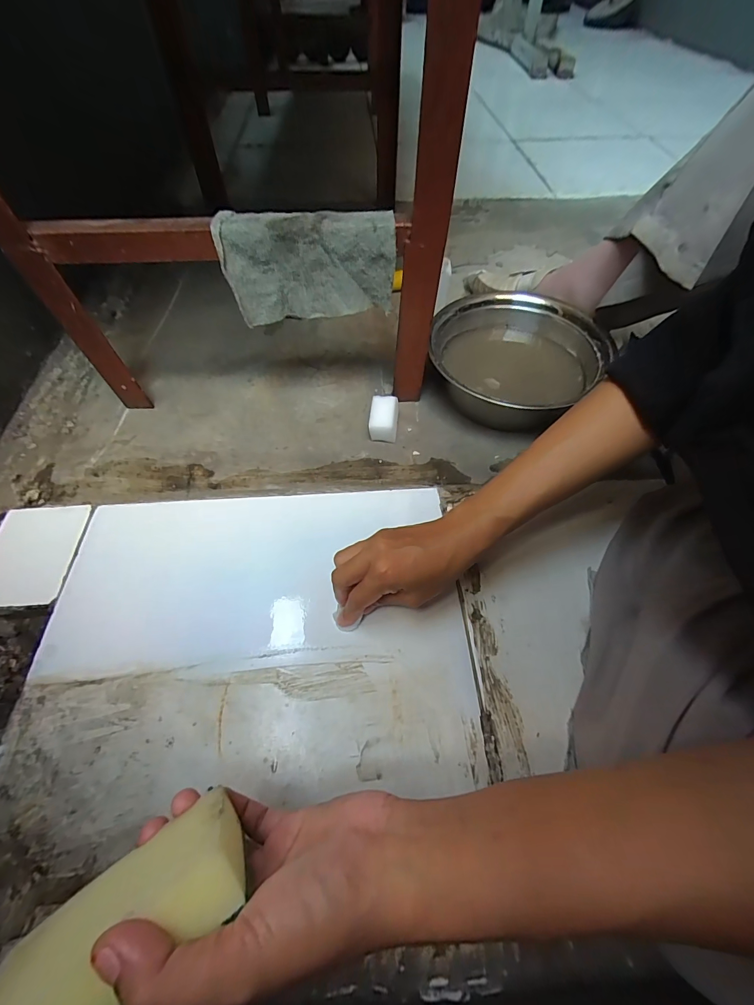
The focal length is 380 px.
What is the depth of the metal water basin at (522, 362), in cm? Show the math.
Endpoints: (428, 353), (616, 353)
Actual size ≈ 25.5 cm
Apparent size = 616 - 428 = 188 px
Distance = focal length · actual size / apparent size = 380 · 25.5 / 188 = 51.5 cm
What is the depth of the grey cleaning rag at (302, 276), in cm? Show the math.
Endpoints: (220, 269), (395, 269)
Actual size ≈ 17.7 cm
Apparent size = 395 - 220 = 175 px
Distance = focal length · actual size / apparent size = 380 · 17.7 / 175 = 38.4 cm
